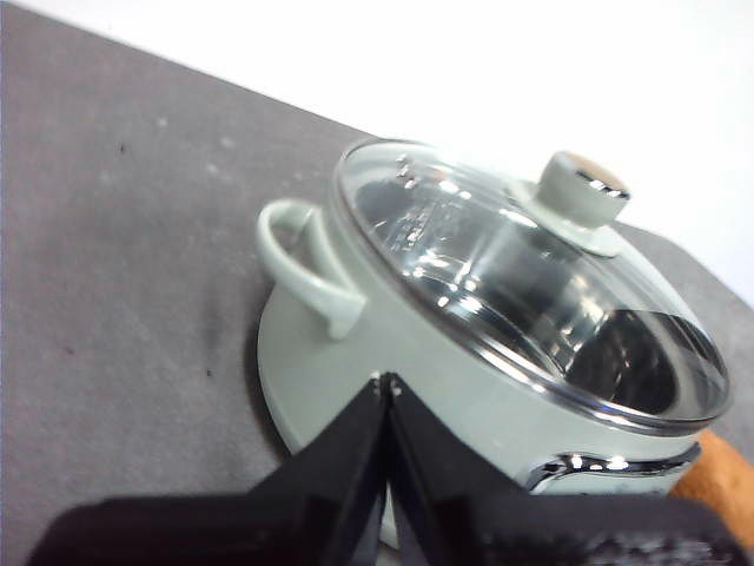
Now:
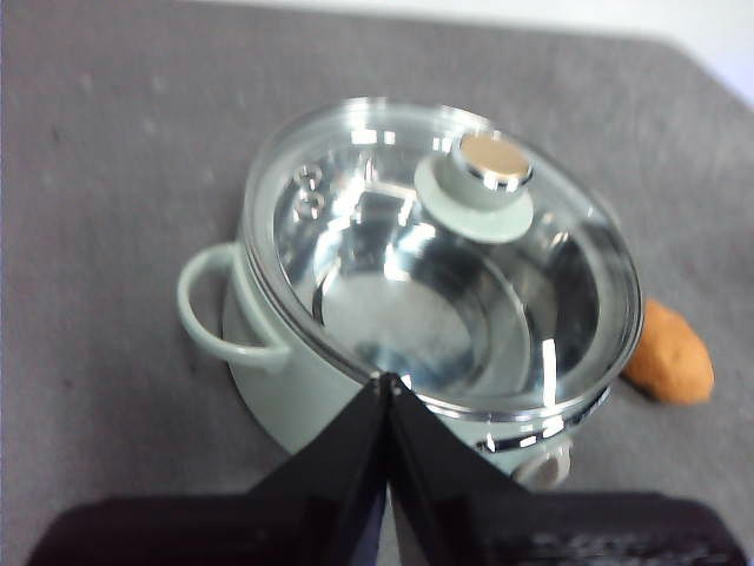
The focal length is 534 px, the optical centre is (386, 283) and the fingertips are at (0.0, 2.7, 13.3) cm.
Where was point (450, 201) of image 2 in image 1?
[546, 208]
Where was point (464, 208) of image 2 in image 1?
[559, 216]
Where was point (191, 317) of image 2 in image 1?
[270, 243]
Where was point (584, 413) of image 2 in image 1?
[676, 464]
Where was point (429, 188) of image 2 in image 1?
[525, 197]
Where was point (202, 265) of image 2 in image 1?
[282, 213]
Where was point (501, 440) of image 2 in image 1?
[587, 456]
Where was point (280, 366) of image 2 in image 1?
[351, 321]
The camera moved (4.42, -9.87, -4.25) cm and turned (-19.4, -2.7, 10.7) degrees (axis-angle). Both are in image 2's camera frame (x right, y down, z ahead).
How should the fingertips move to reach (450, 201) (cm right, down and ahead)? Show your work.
Match in image 1: (546, 208)
Lens distortion: small
Corrected for the turn = (546, 208) rotated by (19.4, 2.7, -10.7) degrees = (559, -33)
Parallax in y = -33 - 201 = -234 px
Pixels from centre = -33 - 283 = -316 px
Depth = (focal length * move down - pixels from centre * move ahead) / parallax = (534 * (-9.87) - (-316) * (-4.25)) / (-234) = (-5270.58 - 1343) / (-234) = -6613.58 / (-234) = 28.3 cm
Right of the camera = (x - centre x) * depth / focal length = (450 - 386) * 28.3 / 534 = 3.4 cm
Down from the camera = (y - centre y) * depth / focal length = (201 - 283) * 28.3 / 534 = -4.3 cm
From the fingertips = (right, down, depth) - fingertips = (3.4, -4.3, 28.3) - (0.0, 2.7, 13.3) = (3.4, -7.0, 15.0) cm
Between the fingers? no
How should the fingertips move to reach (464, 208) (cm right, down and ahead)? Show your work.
Match in image 1: (559, 216)
Lens distortion: small
Corrected for the turn = (559, 216) rotated by (19.4, 2.7, -10.7) degrees = (574, -26)
Parallax in y = -26 - 208 = -234 px
Pixels from centre = -26 - 283 = -309 px
Depth = (focal length * move down - pixels from centre * move ahead) / parallax = (534 * (-9.87) - (-309) * (-4.25)) / (-234) = (-5270.58 - 1313.25) / (-234) = -6583.83 / (-234) = 28.1 cm
Right of the camera = (x - centre x) * depth / focal length = (464 - 386) * 28.1 / 534 = 4.1 cm
Down from the camera = (y - centre y) * depth / focal length = (208 - 283) * 28.1 / 534 = -3.9 cm
From the fingertips = (right, down, depth) - fingertips = (4.1, -3.9, 28.1) - (0.0, 2.7, 13.3) = (4.1, -6.6, 14.8) cm
Between the fingers? no
